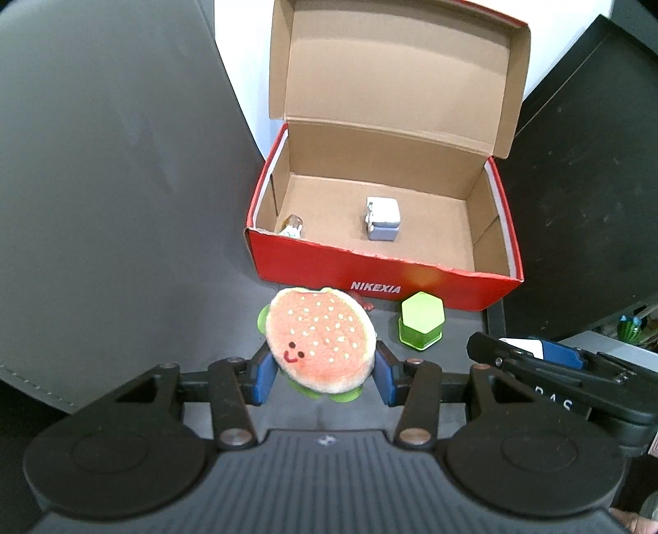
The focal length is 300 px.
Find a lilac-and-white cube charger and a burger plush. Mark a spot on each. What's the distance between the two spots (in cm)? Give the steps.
Lilac-and-white cube charger: pixel (383, 218), depth: about 38.2 cm
Burger plush: pixel (321, 341), depth: about 12.1 cm
Difference across the image: about 12.6 cm
Depth difference = 38.2 - 12.1 = 26.1 cm
Distance = sqrt(difference across the image^2 + depth difference^2) = sqrt(12.6^2 + 26.1^2) = 29.0 cm
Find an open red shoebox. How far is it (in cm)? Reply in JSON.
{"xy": [383, 271], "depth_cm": 31.1}
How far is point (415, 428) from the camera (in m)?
0.061
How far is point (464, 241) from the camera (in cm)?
42.0
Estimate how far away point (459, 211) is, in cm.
44.3
